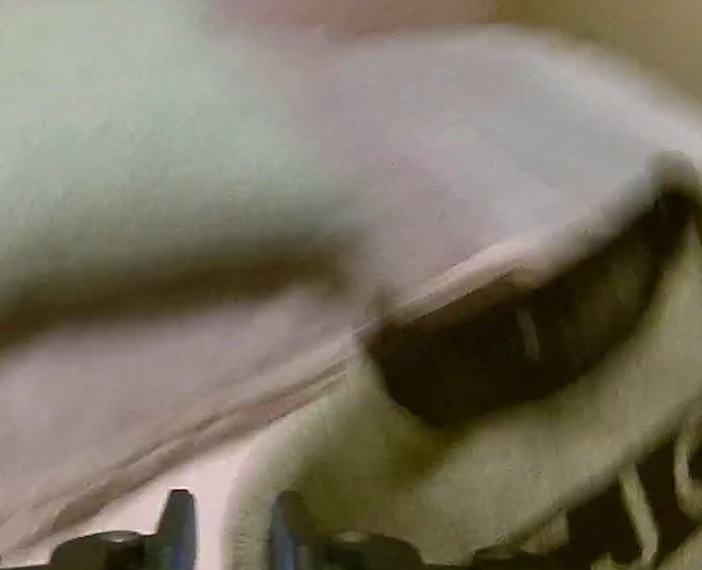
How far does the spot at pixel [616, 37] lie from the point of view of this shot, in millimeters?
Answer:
1777 millimeters
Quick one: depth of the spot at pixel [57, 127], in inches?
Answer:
15 inches
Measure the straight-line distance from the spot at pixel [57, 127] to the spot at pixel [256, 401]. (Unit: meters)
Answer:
0.25 meters
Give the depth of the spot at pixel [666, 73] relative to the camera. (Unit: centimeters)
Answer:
171 centimeters
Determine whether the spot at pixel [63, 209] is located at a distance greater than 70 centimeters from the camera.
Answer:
no
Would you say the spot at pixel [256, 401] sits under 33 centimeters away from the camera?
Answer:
no
